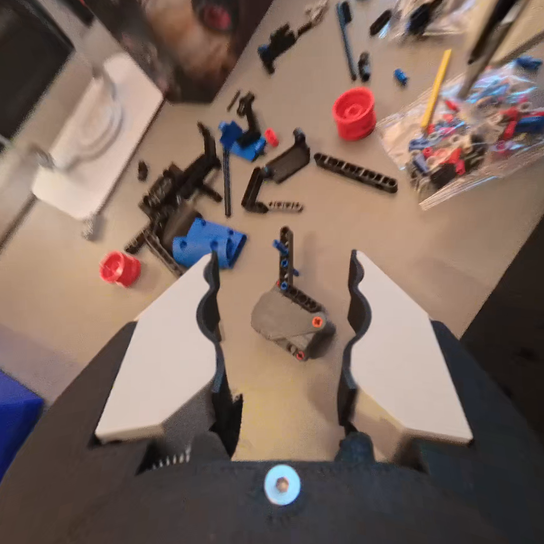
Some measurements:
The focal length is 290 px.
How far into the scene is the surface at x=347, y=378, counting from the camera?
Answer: The z-distance from the camera to the surface at x=347, y=378 is 0.070 m.
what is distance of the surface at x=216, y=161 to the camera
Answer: The estimated depth of the surface at x=216, y=161 from the camera is 0.278 m.
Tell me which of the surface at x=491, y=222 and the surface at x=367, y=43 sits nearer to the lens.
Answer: Looking at the surface at x=491, y=222 and the surface at x=367, y=43, what sits nearer the lens is the surface at x=491, y=222.
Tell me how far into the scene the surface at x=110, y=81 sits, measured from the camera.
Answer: The distance from the camera to the surface at x=110, y=81 is 0.400 m.
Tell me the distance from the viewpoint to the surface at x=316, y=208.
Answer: From the look of it, the surface at x=316, y=208 is 0.228 m from the camera.
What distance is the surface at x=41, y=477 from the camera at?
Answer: The surface at x=41, y=477 lies at roughly 0.054 m from the camera.
